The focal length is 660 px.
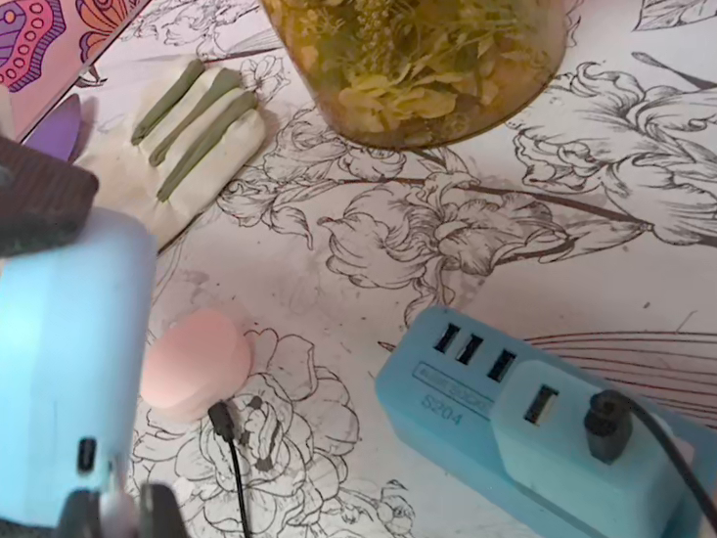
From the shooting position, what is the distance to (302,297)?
37.0 cm

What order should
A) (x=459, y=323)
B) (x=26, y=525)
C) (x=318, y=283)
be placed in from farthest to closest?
(x=318, y=283) → (x=459, y=323) → (x=26, y=525)

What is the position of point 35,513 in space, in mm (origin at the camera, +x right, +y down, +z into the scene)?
(-55, 40, 110)

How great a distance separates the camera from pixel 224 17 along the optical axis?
55.0 centimetres

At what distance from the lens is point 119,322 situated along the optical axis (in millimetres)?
103

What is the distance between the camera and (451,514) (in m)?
0.299

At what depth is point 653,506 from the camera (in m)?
0.225

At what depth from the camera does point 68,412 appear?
0.102m

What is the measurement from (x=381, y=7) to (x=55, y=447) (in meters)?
0.275

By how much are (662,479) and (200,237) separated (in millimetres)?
267

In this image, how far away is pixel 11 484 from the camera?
107mm

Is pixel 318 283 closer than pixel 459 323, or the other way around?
pixel 459 323

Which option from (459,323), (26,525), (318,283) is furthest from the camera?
(318,283)

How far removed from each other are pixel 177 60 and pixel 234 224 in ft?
0.648

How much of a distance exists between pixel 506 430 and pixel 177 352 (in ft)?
0.555

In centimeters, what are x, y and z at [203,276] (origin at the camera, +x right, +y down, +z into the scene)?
(-9.1, 0.5, 39.7)

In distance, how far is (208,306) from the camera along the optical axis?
0.385 metres

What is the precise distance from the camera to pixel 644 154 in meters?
0.365

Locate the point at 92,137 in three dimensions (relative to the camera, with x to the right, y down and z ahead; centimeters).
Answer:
(-21.5, -9.9, 51.2)

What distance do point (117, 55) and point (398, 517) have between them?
0.448 meters

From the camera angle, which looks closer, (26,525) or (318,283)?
(26,525)

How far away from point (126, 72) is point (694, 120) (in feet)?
1.310
